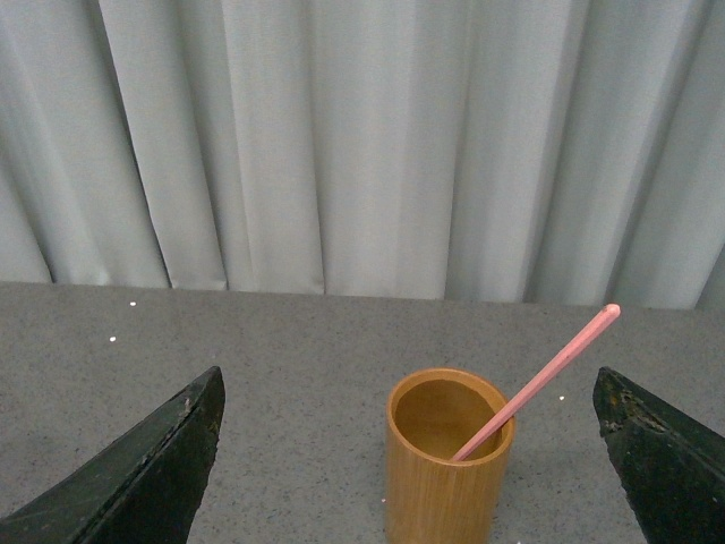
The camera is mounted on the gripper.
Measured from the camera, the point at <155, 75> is 19.2 in away.
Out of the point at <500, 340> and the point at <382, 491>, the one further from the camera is the point at <500, 340>.
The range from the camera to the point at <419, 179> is 21.4 in.
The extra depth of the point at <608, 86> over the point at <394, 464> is 8.9 in.
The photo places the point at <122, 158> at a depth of 21.9 in.
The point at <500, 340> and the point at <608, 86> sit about 12.7 in from each other.
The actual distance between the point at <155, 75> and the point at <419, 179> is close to 12.5 in.
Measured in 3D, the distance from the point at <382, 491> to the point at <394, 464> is 4.2 in.
